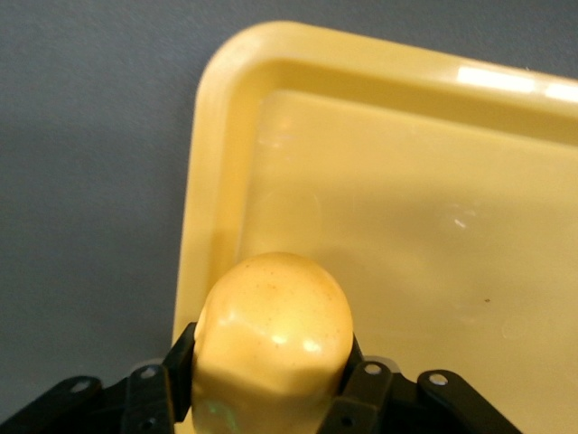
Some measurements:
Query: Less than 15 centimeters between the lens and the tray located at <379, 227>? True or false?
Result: false
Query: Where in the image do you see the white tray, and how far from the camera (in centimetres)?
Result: white tray not visible
